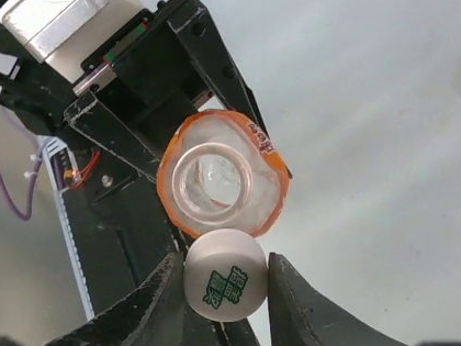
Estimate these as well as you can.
(1) In the robot's view, is the white cap @ (224, 263) narrower than 2 inches?
[A] No [B] Yes
Solution: B
(2) Using the white cap @ (224, 263) as the origin, is the bottle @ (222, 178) up or down along the image's vertical axis?
[A] down [B] up
Solution: B
